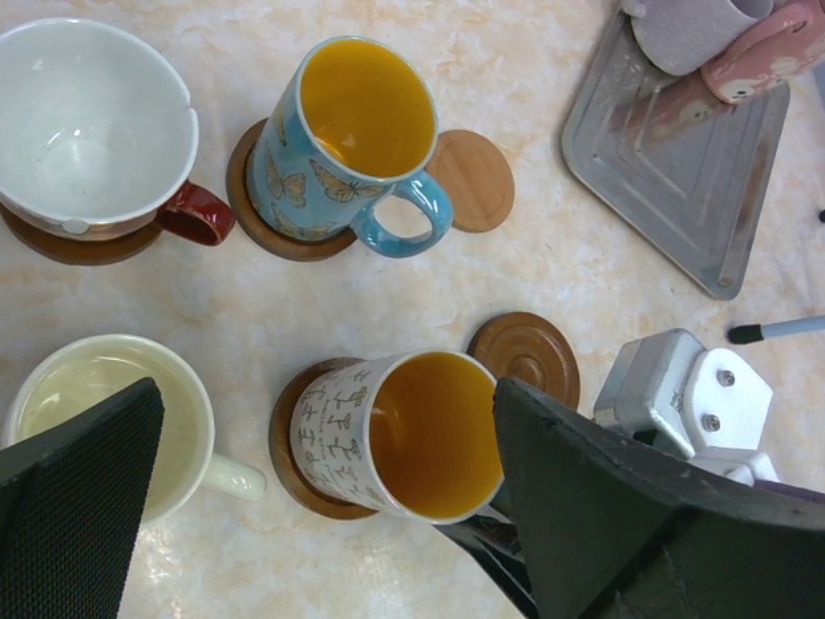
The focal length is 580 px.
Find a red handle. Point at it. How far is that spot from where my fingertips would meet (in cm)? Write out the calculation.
Where the fingertips would meet: at (327, 393), depth ≈ 14.9 cm
Red handle: at (198, 211), depth ≈ 30.8 cm
Ahead = object depth - fingertip depth = 30.8 - 14.9 = 15.9 cm
Right of the fingertips ≈ -6.9 cm
Down from the fingertips ≈ -7.7 cm
Total distance = sqrt(ahead^2 + right^2 + down^2) = sqrt(15.9^2 + (-6.9)^2 + (-7.7)^2) = 19.0 cm
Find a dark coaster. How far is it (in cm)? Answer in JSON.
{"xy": [282, 452], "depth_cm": 37.5}
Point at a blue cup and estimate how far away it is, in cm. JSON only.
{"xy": [352, 126], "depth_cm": 36.6}
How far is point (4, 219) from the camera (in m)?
0.34
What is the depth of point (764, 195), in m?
0.64
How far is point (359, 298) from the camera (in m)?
0.43
